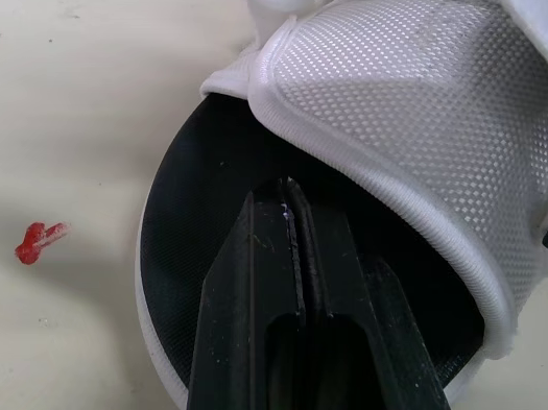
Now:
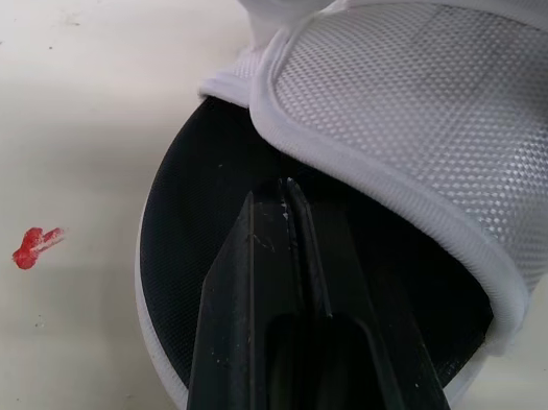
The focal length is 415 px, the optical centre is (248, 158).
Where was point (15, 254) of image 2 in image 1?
[17, 248]
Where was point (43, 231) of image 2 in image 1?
[45, 226]
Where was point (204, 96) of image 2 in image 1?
[205, 93]
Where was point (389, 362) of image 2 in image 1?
on the gripper
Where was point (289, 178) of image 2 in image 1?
on the gripper
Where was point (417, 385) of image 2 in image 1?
on the gripper
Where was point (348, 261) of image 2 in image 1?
on the gripper
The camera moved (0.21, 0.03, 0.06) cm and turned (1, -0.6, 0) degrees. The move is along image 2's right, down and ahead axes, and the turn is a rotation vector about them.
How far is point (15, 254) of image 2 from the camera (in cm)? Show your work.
Same point in image 1: (17, 248)
Lens distortion: small
Without the rotation = (17, 248) rotated by (-1, 0.6, 0) degrees = (22, 255)
Shift in x = 22 - 15 = 7 px, too small to triangulate
Estimated depth ≈ 11.1 cm
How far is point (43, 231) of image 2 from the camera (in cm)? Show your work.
Same point in image 1: (45, 226)
Lens distortion: small
Without the rotation = (45, 226) rotated by (-1, 0.6, 0) degrees = (50, 233)
Shift in x = 50 - 43 = 7 px, too small to triangulate
Estimated depth ≈ 11.5 cm
